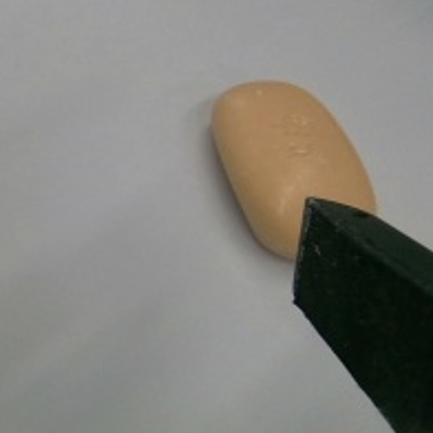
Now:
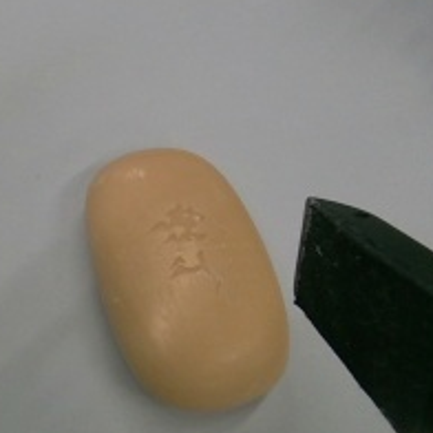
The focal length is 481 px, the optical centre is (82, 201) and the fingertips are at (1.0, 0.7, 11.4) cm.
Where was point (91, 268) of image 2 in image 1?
[213, 167]
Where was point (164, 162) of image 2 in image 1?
[275, 86]
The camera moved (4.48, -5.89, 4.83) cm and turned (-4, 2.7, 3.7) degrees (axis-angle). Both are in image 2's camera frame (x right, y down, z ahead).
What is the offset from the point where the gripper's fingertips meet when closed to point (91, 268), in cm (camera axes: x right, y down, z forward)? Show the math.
In image 1: (213, 167)
Lens distortion: small
Without the rotation = (213, 167) rotated by (4, -2.7, -3.7) degrees = (186, 126)
Parallax in y = 126 − 268 = -142 px
Pixels from centre = 126 − 201 = -75 px
Depth = (focal length × move down − pixels from centre × move ahead) / parallax = (481 × (-5.89) − (-75) × 4.83) / (-142) = (-2833.09 − (-362.25)) / (-142) = -2470.84 / (-142) = 17.4 cm
Right of the camera = (x − centre x) × depth / focal length = (91 − 82) × 17.4 / 481 = 0.3 cm
Down from the camera = (y − centre y) × depth / focal length = (268 − 201) × 17.4 / 481 = 2.4 cm
Offset = (right, down, depth) − fingertips = (0.3, 2.4, 17.4) − (1.0, 0.7, 11.4) = (-0.7, 1.7, 6.0) cm
Between the fingers? no
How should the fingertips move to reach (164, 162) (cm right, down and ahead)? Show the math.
In image 1: (275, 86)
Lens distortion: small
Without the rotation = (275, 86) rotated by (4, -2.7, -3.7) degrees = (244, 41)
Parallax in y = 41 − 162 = -121 px
Pixels from centre = 41 − 201 = -160 px
Depth = (focal length × move down − pixels from centre × move ahead) / parallax = (481 × (-5.89) − (-160) × 4.83) / (-121) = (-2833.09 − (-772.8)) / (-121) = -2060.29 / (-121) = 17.0 cm
Right of the camera = (x − centre x) × depth / focal length = (164 − 82) × 17.0 / 481 = 2.9 cm
Down from the camera = (y − centre y) × depth / focal length = (162 − 201) × 17.0 / 481 = -1.4 cm
Offset = (right, down, depth) − fingertips = (2.9, -1.4, 17.0) − (1.0, 0.7, 11.4) = (1.9, -2.1, 5.6) cm
Between the fingers? no
